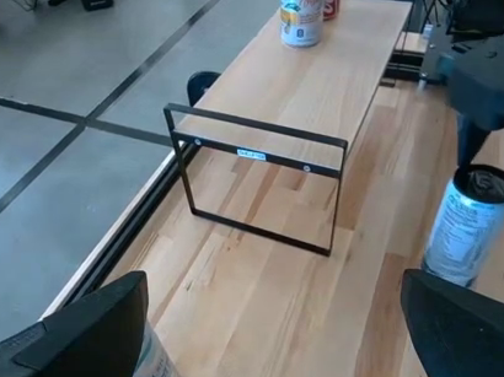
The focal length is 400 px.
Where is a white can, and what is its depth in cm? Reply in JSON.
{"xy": [309, 17], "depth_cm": 51.8}
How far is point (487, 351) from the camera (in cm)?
7.4
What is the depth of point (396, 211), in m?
0.539
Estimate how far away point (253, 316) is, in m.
0.460
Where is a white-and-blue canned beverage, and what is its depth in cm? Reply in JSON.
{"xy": [481, 192], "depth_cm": 34.1}
